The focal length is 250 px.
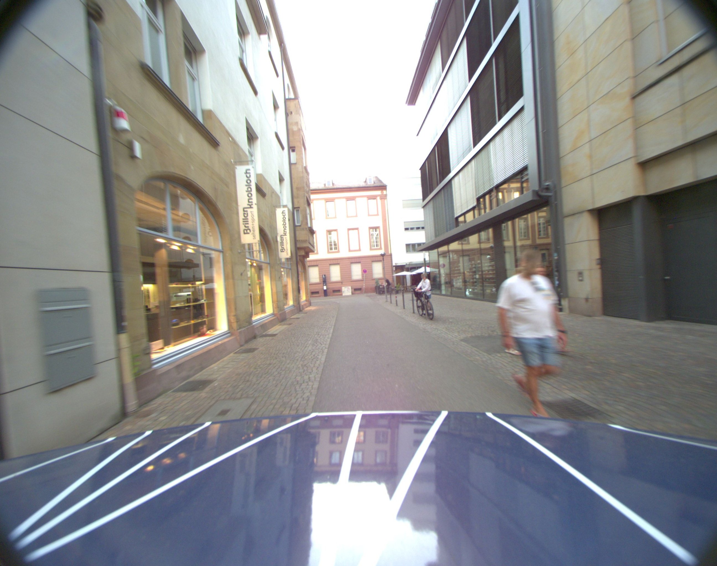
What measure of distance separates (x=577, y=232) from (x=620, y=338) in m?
3.36

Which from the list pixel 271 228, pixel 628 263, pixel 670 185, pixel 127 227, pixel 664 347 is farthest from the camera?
pixel 271 228

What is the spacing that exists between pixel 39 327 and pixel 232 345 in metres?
4.16

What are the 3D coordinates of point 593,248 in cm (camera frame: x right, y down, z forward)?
(670, -108, 722)

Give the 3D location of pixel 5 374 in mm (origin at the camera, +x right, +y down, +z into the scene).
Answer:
(-2894, 724, 2057)

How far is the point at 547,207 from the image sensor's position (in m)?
8.59

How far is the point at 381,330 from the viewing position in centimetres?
862

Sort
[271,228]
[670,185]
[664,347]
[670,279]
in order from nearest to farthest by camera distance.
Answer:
[664,347] < [670,185] < [670,279] < [271,228]

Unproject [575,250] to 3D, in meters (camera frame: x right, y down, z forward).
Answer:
(6.56, -1.07, 7.67)

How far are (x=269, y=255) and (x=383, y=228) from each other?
23.9 m

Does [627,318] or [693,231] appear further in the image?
[627,318]

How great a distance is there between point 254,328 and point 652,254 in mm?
10828

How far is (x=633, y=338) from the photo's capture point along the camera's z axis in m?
5.69

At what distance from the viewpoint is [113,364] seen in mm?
2973

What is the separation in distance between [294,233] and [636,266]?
14.0 meters

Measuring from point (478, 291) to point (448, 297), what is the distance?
3.80m

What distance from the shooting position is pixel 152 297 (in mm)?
4615

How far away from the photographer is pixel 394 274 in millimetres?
32538

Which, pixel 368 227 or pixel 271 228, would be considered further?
pixel 368 227

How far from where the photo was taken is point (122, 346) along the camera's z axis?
127 inches

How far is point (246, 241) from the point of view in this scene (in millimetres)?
6903

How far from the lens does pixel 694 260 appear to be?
5.56m

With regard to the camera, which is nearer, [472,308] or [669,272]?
[669,272]
